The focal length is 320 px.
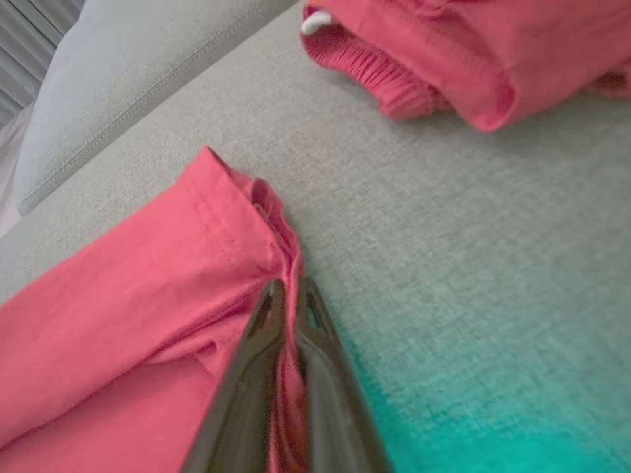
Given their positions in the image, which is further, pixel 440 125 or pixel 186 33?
pixel 186 33

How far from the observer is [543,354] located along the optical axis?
0.259ft

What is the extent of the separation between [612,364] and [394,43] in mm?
109

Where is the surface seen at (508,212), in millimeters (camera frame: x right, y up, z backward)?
(56, 7, -100)

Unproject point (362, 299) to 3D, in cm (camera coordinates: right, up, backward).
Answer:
(1.4, -2.0, -10.0)

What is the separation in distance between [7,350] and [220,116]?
160 mm

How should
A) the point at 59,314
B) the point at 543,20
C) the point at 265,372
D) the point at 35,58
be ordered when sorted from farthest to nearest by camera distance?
the point at 35,58 → the point at 59,314 → the point at 543,20 → the point at 265,372

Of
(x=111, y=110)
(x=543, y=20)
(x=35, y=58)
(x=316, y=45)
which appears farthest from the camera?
(x=35, y=58)

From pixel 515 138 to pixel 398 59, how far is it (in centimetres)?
4.6

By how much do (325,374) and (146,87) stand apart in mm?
488

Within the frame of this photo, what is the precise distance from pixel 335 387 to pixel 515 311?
53 mm

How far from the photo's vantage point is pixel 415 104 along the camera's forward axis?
11.8cm

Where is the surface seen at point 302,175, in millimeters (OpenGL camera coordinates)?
(-6, 25, -137)

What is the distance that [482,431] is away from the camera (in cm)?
7.4

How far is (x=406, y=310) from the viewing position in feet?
0.308

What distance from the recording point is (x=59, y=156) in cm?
43.1

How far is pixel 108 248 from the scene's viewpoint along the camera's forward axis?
131 millimetres

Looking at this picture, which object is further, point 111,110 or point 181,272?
point 111,110

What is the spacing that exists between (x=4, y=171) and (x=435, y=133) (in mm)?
2759

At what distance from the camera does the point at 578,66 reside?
0.095 m

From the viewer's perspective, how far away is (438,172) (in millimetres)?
115

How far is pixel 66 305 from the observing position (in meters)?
0.122
